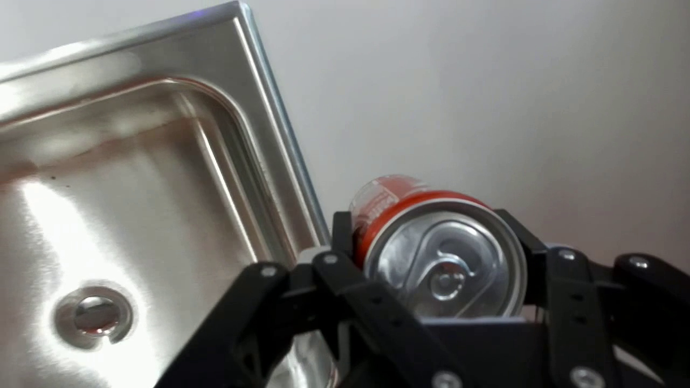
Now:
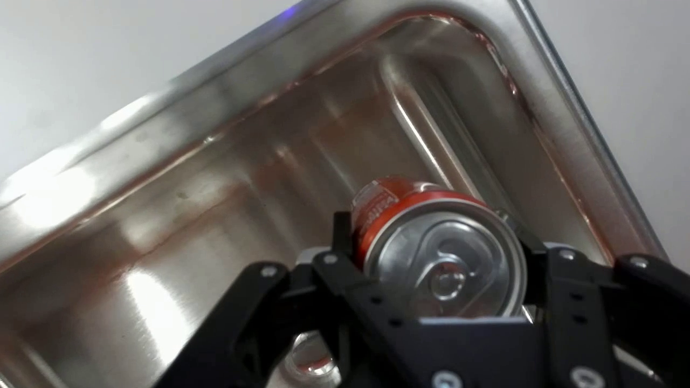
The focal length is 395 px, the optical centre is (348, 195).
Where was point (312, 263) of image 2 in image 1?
on the gripper
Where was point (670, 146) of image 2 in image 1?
hidden
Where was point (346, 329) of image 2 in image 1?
on the gripper
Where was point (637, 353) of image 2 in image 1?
on the gripper
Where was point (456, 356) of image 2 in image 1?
on the gripper
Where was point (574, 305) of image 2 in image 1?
on the gripper
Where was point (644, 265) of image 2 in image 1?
on the gripper
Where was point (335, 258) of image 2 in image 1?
on the gripper
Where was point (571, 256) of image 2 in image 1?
on the gripper
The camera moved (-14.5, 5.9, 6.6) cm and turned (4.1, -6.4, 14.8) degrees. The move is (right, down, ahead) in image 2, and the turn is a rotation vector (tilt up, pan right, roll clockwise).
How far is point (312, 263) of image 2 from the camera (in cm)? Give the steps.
In image 1: it moves with the camera, so can't triangulate
Depth by eye: about 12.3 cm
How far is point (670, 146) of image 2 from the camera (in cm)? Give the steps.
In image 1: hidden, so can't triangulate
Depth by eye: about 26.1 cm
